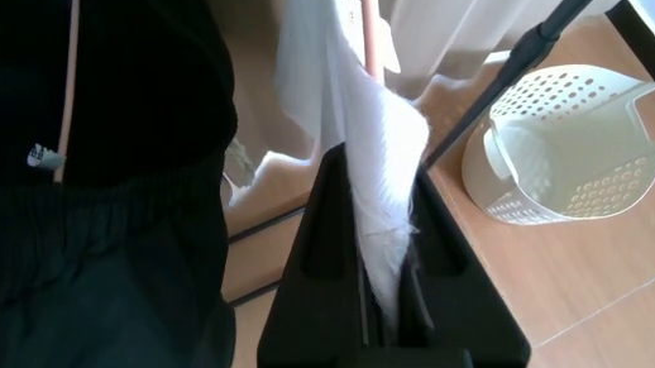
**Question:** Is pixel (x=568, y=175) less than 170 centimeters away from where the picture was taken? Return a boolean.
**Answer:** True

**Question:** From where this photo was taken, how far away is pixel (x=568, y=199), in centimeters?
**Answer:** 113.6 centimeters.

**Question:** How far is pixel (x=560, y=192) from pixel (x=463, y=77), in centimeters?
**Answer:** 45.6 centimeters.

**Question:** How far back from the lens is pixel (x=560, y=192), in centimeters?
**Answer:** 117.2 centimeters.

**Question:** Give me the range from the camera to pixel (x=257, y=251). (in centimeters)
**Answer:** 118.7 centimeters.

